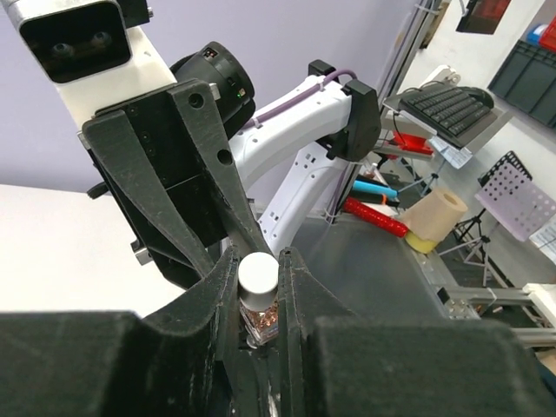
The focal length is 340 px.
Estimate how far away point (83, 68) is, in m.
0.17
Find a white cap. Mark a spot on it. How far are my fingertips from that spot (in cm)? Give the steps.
Where the fingertips would meet: at (265, 255), depth ≈ 14.9 cm
White cap: at (257, 271), depth ≈ 12.4 cm
Ahead = object depth - fingertip depth = 12.4 - 14.9 = -2.5 cm
Right of the fingertips ≈ -0.2 cm
Down from the fingertips ≈ 0.3 cm
Distance = sqrt(ahead^2 + right^2 + down^2) = sqrt((-2.5)^2 + (-0.2)^2 + 0.3^2) = 2.5 cm
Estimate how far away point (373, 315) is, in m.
0.71
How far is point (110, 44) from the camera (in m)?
0.17
